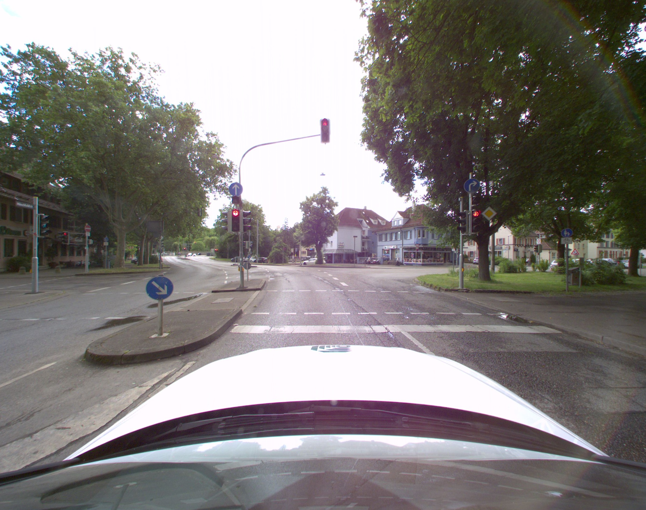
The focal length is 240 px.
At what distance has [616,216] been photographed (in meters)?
14.8

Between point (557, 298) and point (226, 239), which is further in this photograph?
point (226, 239)

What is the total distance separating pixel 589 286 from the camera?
12639mm

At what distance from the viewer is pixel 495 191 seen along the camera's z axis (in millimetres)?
12628

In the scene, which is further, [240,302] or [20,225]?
[20,225]

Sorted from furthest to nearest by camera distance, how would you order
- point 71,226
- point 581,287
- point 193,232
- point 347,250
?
point 347,250, point 193,232, point 71,226, point 581,287

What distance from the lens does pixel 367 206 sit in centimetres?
6672

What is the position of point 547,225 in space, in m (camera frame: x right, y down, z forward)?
(21.54, -2.68, 23.69)

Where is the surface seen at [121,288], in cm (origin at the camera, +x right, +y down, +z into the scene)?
(-1040, 173, 1220)

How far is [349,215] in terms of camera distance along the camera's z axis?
202 ft

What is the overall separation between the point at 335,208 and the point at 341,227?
867 inches

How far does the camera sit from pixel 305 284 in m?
12.8

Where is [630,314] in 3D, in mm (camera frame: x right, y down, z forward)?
(8152, 1606, 6501)

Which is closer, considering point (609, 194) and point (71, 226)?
point (609, 194)

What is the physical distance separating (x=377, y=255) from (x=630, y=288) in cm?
4242

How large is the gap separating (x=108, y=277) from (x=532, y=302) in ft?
85.8

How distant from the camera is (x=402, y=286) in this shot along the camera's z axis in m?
12.4

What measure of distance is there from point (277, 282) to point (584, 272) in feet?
56.2

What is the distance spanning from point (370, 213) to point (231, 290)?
193 ft

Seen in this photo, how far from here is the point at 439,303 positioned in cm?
784

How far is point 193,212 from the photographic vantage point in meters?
32.5

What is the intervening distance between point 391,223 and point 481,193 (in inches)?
1566

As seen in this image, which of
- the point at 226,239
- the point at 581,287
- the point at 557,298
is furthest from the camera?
the point at 226,239
